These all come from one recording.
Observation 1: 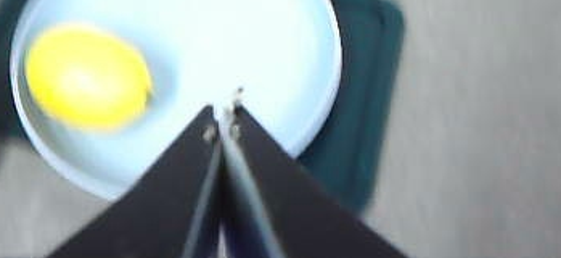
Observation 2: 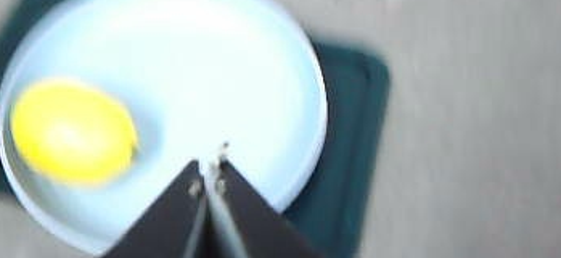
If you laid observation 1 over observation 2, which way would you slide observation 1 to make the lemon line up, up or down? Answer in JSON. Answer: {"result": "down"}
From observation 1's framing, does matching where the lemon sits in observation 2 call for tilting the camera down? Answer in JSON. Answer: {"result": "no"}
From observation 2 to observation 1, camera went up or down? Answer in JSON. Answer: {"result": "down"}
